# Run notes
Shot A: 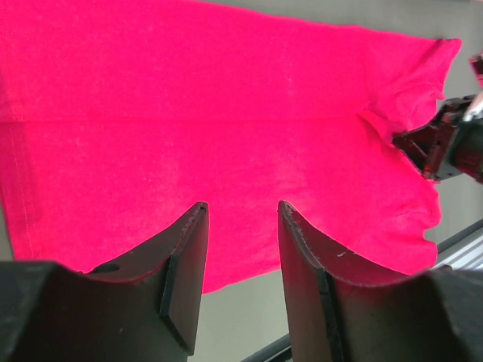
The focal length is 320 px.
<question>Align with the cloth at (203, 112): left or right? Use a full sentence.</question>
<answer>Relative to my fingers, the cloth at (203, 112) is on my left.</answer>
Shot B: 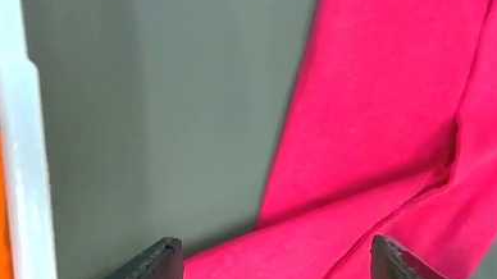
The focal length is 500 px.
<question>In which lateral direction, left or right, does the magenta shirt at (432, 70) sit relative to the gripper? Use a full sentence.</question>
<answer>The lateral correction needed for the magenta shirt at (432, 70) is to the right.</answer>
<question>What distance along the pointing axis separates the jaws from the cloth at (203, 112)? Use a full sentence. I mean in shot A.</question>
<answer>Measured along the approach axis, the fingertips are short of the cloth at (203, 112) by 0.193 m.</answer>
